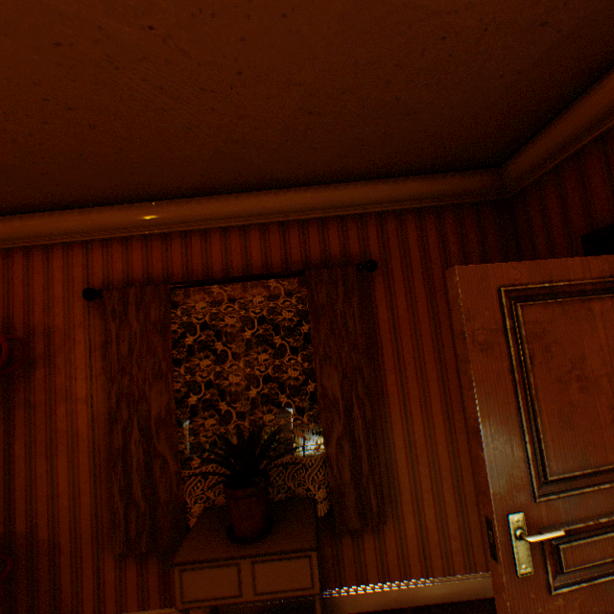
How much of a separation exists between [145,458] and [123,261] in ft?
5.01

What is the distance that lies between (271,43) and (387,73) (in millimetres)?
561

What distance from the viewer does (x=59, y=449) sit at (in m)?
2.35

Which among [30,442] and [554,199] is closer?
[554,199]

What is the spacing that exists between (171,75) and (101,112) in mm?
453

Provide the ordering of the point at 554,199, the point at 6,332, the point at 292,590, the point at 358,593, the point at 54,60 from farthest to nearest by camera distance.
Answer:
the point at 6,332 > the point at 358,593 > the point at 554,199 > the point at 292,590 > the point at 54,60

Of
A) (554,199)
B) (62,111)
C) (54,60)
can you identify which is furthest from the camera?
(554,199)

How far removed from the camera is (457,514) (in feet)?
7.55

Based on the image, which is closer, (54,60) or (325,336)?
(54,60)

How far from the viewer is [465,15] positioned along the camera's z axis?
4.00 ft

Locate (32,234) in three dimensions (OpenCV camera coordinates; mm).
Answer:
(-2205, -581, 2463)

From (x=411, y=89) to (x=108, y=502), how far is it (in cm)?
336

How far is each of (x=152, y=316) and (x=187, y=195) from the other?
977 mm

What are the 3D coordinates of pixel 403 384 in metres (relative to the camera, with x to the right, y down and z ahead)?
(0.75, 0.60, 2.40)

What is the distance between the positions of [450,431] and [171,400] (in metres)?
2.13

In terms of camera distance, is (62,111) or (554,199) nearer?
(62,111)

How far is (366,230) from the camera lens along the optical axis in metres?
2.52

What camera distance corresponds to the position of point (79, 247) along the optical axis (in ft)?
8.22

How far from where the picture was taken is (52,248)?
250cm

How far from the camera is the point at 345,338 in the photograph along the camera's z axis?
7.57ft

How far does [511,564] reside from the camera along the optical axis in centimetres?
126

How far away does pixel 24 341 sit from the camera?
2.24 m

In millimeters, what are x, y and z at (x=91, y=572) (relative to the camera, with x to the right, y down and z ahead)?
(-1587, 1954, 2262)
